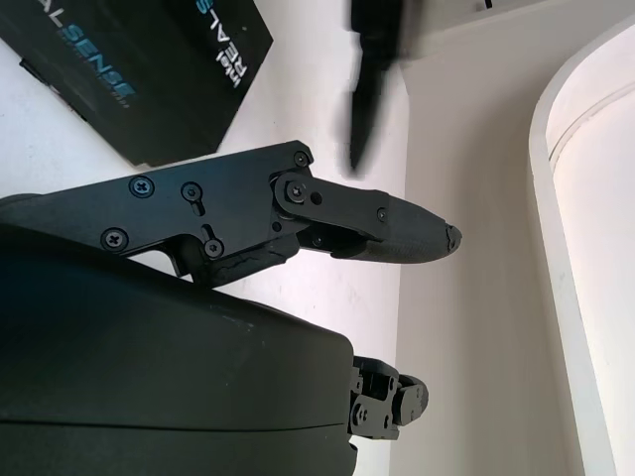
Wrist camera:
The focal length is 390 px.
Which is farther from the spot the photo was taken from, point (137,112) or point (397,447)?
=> point (397,447)
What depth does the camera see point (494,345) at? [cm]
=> roughly 70.6 cm
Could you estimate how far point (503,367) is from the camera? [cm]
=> roughly 68.2 cm
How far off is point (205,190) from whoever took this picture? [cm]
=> roughly 7.8 cm
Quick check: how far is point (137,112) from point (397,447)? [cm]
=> roughly 69.5 cm
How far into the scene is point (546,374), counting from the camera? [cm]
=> roughly 65.1 cm
